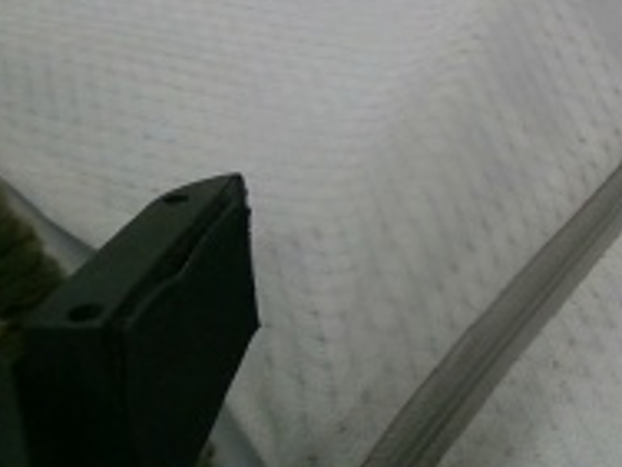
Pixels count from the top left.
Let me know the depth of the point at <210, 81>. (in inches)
Roughly 9.0 inches.
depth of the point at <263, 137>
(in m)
Roughly 0.209 meters.
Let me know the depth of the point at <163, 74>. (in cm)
Roughly 23.1 centimeters.
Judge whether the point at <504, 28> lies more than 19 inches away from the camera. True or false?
False.
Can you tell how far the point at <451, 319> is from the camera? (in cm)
Roughly 16.4 centimeters.
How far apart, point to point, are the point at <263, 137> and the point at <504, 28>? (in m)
Roughly 0.084 meters.
